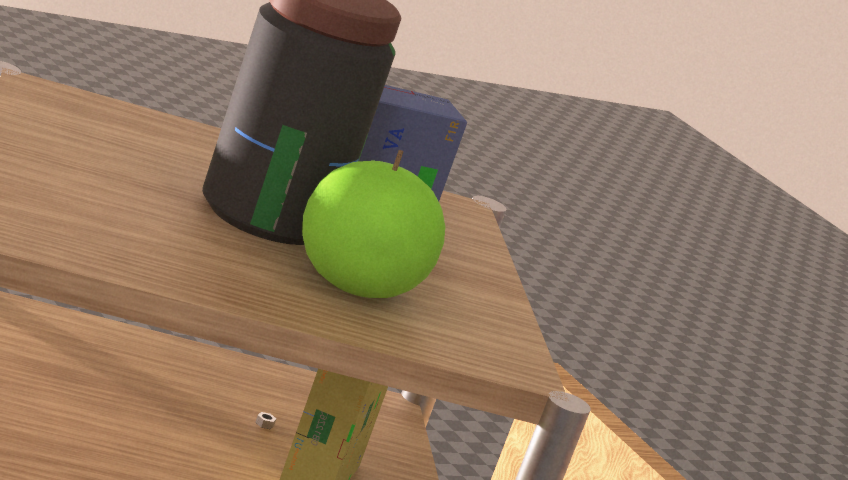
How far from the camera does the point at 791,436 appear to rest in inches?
191.38

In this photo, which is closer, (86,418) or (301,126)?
(301,126)

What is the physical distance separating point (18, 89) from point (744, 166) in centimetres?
600.3

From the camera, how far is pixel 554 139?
654.9 cm

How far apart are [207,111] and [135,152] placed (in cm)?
455.9

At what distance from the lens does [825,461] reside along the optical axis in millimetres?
4787

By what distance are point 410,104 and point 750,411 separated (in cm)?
387.5

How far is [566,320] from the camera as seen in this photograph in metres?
5.08

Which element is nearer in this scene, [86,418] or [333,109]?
[333,109]

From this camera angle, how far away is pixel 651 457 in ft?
4.76

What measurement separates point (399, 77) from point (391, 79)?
0.06m

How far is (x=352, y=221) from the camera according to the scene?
1.01m

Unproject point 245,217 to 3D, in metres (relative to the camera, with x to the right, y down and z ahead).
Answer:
(-0.090, -0.011, 1.063)

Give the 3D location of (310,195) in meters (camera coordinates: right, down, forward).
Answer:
(-0.057, -0.022, 1.062)

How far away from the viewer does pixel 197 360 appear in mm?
1236

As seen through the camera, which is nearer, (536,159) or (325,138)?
(325,138)

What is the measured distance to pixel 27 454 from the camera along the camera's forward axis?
106.5 centimetres
